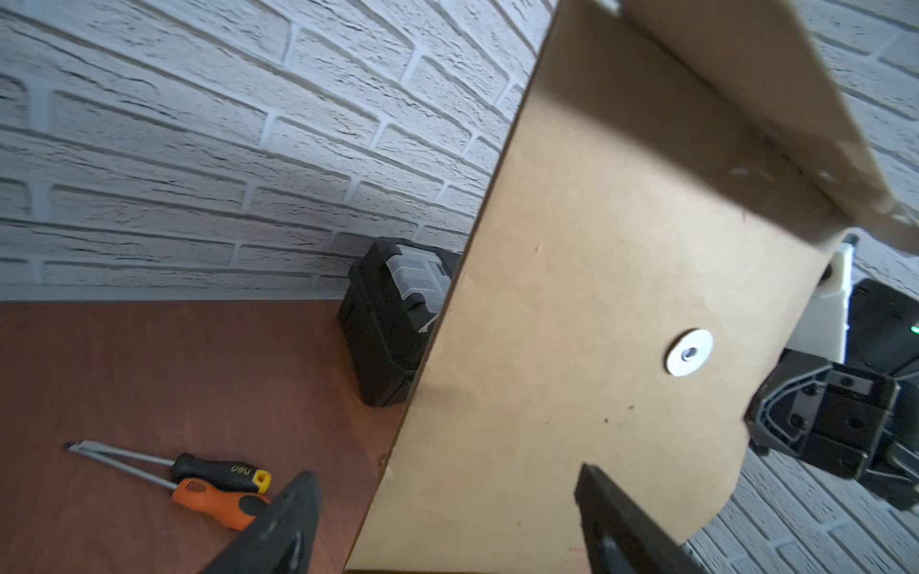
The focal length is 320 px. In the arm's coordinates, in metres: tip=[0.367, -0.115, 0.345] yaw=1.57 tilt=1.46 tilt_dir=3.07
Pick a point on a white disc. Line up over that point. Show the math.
White disc: at (690, 351)
Spot straight below the gripper: below the picture
Offset right in the picture ≈ 0.114 m
Offset up in the picture ≈ 0.071 m
Picture right, in the arm's axes = (cos(yaw), sin(yaw)) = (cos(1.57), sin(1.57)) = (0.001, 1.000)
Picture up, in the arm's axes = (-sin(yaw), cos(yaw)) = (-1.000, 0.001)
Move = offset right * picture right + offset up * picture up = 0.114 * (0.001, 1.000) + 0.071 * (-1.000, 0.001) = (-0.071, 0.114) m
Target = tip + move = (0.367, -0.115) + (-0.071, 0.114) = (0.296, -0.001) m
Distance to move = sqrt((-0.071)^2 + 0.114^2) = 0.134 m
Lined up to begin with (within 0.02 m)? 0.134 >= 0.02, so no
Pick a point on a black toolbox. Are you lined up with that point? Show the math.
Black toolbox: at (400, 278)
Spot straight below the gripper: below the picture
Offset right in the picture ≈ 0.011 m
Offset up in the picture ≈ 0.331 m
Picture right, in the arm's axes = (cos(yaw), sin(yaw)) = (cos(1.57), sin(1.57)) = (0.001, 1.000)
Picture up, in the arm's axes = (-sin(yaw), cos(yaw)) = (-1.000, 0.001)
Move = offset right * picture right + offset up * picture up = 0.011 * (0.001, 1.000) + 0.331 * (-1.000, 0.001) = (-0.331, 0.011) m
Target = tip + move = (0.367, -0.115) + (-0.331, 0.011) = (0.036, -0.104) m
Distance to move = sqrt((-0.331)^2 + 0.011^2) = 0.331 m
Lined up (within 0.02 m)? 0.331 >= 0.02, so no
